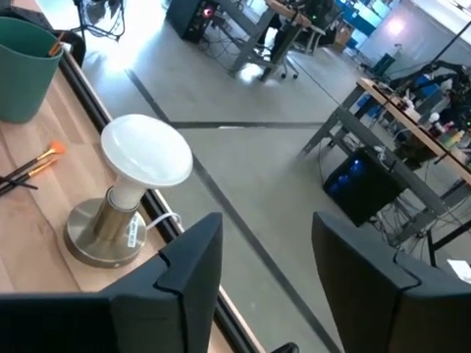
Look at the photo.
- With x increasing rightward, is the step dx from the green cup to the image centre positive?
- yes
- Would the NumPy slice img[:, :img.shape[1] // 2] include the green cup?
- yes
